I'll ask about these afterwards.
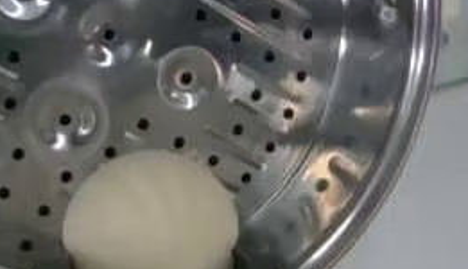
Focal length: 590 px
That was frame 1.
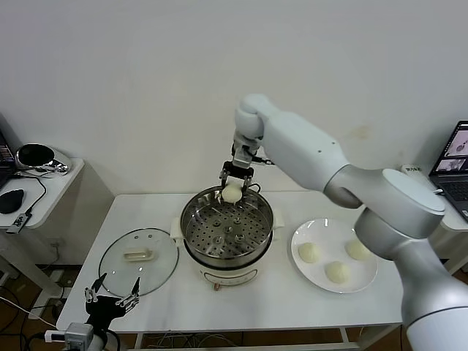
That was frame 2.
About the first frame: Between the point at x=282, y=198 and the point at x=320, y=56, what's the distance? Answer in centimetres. Somewhere around 8.7 cm.
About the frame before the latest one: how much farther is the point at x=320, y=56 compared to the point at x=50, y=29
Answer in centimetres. About 6.7 cm further away.
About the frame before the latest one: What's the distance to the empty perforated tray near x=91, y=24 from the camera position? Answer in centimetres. Roughly 30.7 cm from the viewpoint.
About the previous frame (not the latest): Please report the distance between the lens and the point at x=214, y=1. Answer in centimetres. Looks like 33.4 cm.
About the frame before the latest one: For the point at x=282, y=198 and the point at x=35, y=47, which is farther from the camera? The point at x=282, y=198, by depth.
